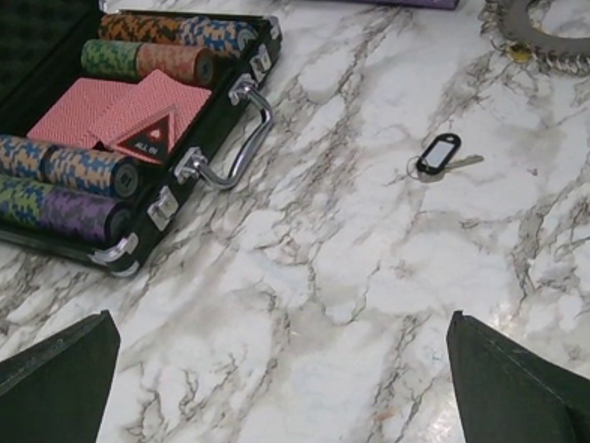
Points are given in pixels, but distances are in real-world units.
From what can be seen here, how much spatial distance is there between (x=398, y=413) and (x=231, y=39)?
1.254 feet

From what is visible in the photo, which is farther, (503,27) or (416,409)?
(503,27)

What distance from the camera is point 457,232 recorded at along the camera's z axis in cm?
42.0

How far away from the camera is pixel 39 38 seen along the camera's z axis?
0.613 m

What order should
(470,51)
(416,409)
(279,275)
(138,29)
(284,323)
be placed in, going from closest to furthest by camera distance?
(416,409)
(284,323)
(279,275)
(470,51)
(138,29)

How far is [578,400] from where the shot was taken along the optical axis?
89mm

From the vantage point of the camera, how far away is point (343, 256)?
0.428 meters

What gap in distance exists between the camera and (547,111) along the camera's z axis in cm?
47.8

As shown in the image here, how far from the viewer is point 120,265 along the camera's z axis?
43.6 centimetres

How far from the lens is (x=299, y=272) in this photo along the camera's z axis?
426 mm

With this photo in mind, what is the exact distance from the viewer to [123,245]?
429mm

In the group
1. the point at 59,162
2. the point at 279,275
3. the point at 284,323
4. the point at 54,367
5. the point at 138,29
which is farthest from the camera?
the point at 138,29

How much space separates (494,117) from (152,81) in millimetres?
308

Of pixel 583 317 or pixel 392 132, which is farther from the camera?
pixel 392 132

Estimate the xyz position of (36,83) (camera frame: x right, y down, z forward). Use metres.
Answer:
(-0.256, -0.136, 0.594)

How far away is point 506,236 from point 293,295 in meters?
0.155

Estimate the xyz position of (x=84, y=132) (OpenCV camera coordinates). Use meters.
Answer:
(-0.191, -0.080, 0.542)

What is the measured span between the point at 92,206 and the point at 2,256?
0.119 meters

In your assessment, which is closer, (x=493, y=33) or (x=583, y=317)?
(x=583, y=317)

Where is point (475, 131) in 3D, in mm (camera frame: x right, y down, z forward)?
(147, -73, 480)

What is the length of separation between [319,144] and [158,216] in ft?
0.490

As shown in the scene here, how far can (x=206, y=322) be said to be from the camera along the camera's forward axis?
0.416 m

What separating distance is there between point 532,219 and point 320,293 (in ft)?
0.521
